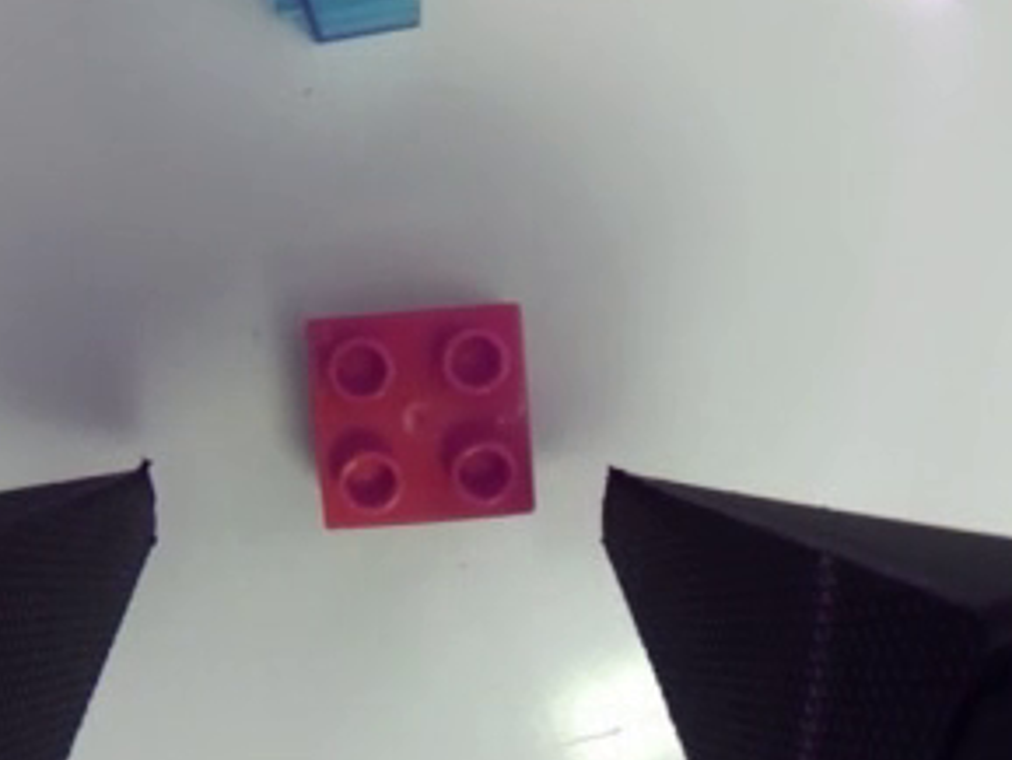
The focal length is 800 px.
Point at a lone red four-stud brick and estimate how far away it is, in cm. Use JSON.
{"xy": [421, 411], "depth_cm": 11.5}
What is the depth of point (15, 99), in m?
0.14
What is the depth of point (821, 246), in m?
0.13
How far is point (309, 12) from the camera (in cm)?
12.1
